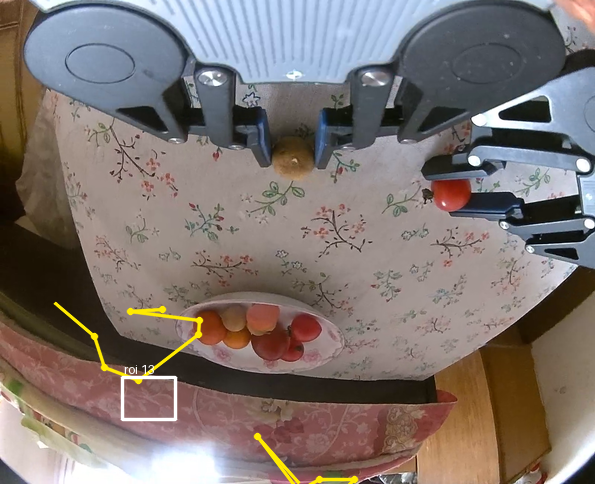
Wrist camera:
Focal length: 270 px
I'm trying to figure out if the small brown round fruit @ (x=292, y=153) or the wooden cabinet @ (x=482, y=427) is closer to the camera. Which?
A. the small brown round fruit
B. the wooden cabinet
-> A
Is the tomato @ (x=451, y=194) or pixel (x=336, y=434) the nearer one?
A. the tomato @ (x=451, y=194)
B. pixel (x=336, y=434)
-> A
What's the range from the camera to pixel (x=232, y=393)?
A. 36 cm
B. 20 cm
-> A
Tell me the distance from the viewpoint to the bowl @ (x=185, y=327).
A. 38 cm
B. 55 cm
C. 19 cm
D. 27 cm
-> D
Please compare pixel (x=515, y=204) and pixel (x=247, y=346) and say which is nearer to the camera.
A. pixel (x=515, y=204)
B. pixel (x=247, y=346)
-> A
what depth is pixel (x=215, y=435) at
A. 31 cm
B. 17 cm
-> A
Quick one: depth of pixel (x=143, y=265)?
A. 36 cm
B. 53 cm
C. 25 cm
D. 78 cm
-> C
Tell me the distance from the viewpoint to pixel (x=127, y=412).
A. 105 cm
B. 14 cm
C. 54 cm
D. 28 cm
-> D
